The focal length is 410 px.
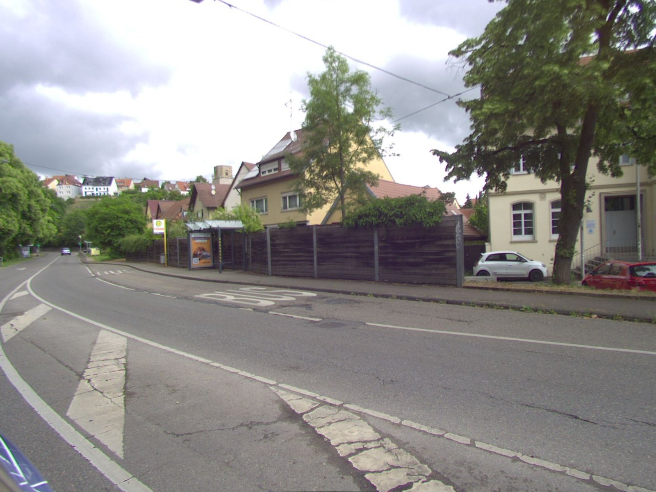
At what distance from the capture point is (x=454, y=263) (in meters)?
11.9

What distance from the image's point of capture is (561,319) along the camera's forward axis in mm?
7684

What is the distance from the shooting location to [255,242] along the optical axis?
20.0 m

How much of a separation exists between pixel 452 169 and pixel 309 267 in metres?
6.48

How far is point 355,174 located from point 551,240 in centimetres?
1305

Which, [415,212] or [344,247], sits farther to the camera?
[344,247]

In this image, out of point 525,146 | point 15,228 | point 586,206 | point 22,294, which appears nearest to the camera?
point 586,206

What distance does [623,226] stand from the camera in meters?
21.9

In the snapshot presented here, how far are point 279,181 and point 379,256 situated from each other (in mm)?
21068

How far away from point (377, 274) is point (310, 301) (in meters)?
3.40

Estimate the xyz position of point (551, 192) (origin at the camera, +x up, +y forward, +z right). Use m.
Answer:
(2.84, 22.35, 12.27)

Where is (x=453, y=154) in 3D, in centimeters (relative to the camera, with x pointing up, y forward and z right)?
(303, 1392, 427)

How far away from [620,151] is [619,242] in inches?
376

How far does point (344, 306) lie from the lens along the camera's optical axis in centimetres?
1019

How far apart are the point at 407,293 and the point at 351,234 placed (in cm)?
412

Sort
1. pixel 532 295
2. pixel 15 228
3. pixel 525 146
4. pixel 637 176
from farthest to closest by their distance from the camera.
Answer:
pixel 15 228 > pixel 637 176 > pixel 525 146 > pixel 532 295

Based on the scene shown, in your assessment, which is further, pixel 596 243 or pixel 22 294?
pixel 596 243

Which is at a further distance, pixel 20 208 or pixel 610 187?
pixel 20 208

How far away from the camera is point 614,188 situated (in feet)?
69.8

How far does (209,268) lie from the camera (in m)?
25.6

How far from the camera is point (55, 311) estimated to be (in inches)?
415

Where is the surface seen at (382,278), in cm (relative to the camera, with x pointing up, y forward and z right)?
(-106, 1378, 183)

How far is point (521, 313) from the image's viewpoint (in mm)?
8382
